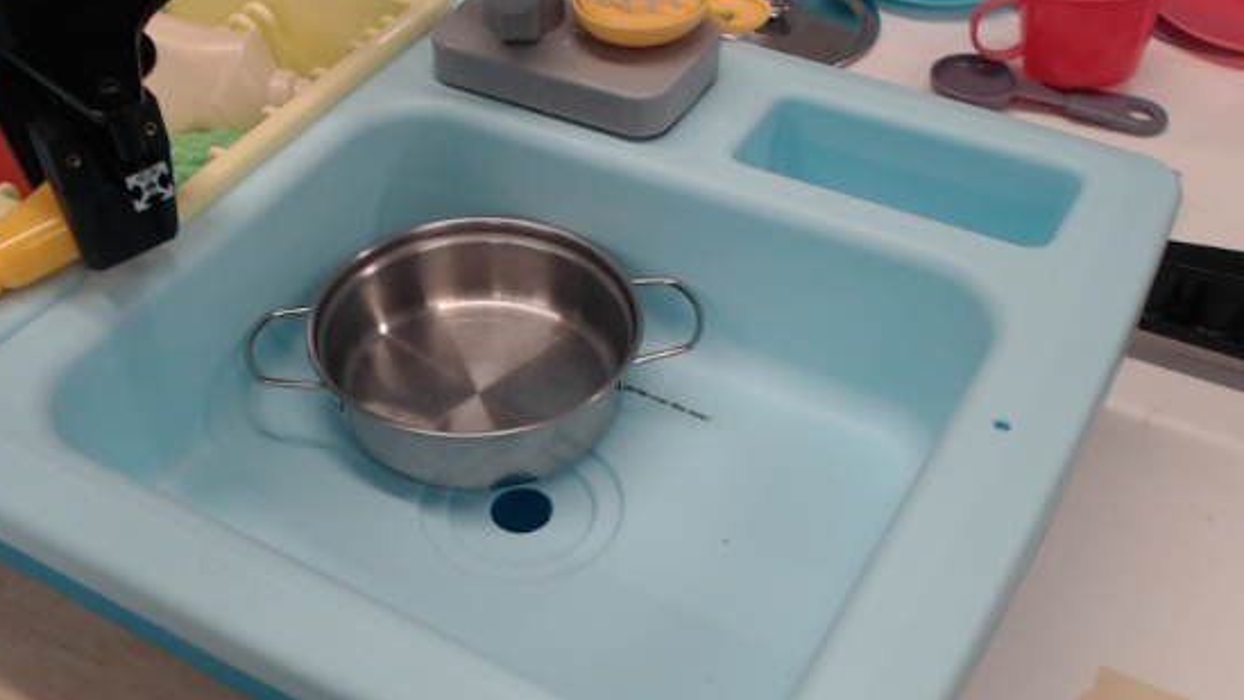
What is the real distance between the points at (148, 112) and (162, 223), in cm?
4.0
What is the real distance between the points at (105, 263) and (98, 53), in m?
0.06
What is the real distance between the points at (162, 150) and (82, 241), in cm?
3.2
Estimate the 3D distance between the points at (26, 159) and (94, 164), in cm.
6.7
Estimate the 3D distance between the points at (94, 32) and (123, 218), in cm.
4.9
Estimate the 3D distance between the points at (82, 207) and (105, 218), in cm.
1.7
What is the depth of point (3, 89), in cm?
36.2
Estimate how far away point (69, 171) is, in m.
0.32
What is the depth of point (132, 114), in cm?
30.4
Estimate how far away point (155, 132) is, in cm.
32.9
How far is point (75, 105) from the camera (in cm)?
30.5
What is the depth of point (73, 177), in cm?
32.3
